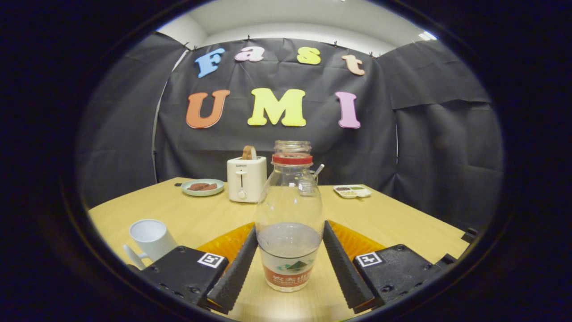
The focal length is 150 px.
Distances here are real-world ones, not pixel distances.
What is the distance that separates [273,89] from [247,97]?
0.571 ft

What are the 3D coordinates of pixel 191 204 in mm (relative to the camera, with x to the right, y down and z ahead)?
(-331, 147, 393)

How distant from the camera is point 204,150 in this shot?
77.3 cm

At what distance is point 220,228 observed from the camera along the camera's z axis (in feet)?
0.979

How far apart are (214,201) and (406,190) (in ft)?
3.866

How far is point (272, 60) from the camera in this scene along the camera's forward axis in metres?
0.792

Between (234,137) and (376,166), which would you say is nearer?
(234,137)

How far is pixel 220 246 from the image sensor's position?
0.084m

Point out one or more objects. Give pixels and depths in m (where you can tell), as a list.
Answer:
- spoon handle (318, 170)
- clear plastic bottle (289, 210)
- white cup (152, 238)
- white toaster (246, 179): 0.458 m
- pale green plate (203, 192): 0.469 m
- small white dish (352, 191): 0.589 m

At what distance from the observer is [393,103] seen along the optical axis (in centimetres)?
85.1

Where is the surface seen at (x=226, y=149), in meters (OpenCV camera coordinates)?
(-0.367, -0.114, 0.784)

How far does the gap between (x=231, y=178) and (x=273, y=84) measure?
0.747 meters

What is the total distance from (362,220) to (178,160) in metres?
1.056

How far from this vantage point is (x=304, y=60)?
0.818 metres

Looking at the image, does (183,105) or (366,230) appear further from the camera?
(183,105)

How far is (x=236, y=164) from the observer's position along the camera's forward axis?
452 millimetres

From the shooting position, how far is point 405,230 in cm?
26.9

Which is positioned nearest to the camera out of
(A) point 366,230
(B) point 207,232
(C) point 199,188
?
(B) point 207,232
